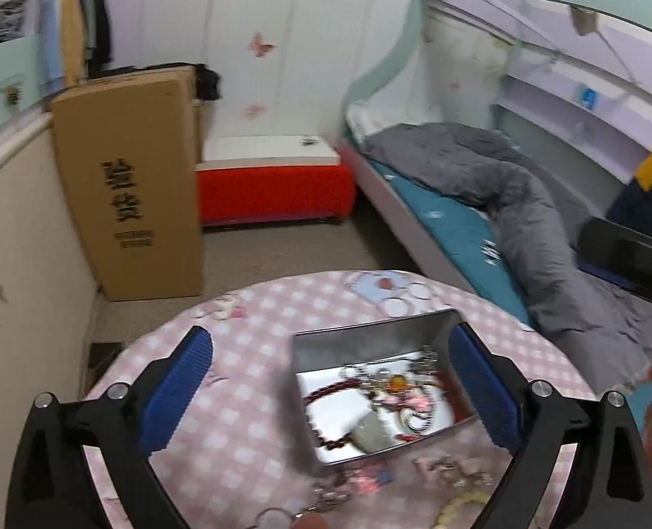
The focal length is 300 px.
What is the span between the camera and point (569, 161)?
131.5 centimetres

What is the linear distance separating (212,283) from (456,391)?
114.6 centimetres

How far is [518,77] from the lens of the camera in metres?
1.44

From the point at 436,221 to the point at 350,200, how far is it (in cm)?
60.6

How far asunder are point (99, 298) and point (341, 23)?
1.70m

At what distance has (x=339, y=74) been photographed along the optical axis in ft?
4.50

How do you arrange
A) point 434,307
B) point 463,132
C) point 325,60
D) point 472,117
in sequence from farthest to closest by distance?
point 472,117 → point 463,132 → point 325,60 → point 434,307

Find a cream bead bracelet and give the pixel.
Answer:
(452, 510)

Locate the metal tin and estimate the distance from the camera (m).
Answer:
[377,382], 0.249 m

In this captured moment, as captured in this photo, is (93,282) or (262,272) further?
(262,272)

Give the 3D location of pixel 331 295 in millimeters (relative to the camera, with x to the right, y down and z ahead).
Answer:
(6, 32, 323)

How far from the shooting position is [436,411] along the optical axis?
0.23 metres

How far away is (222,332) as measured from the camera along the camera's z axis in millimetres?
268

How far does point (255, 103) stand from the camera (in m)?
1.36

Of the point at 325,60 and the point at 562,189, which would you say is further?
the point at 325,60

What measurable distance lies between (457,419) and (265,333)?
192mm

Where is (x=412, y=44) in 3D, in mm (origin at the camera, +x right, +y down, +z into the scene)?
(479, -1203, 1302)

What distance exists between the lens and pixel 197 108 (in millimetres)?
1013

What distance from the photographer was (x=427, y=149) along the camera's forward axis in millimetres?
1307
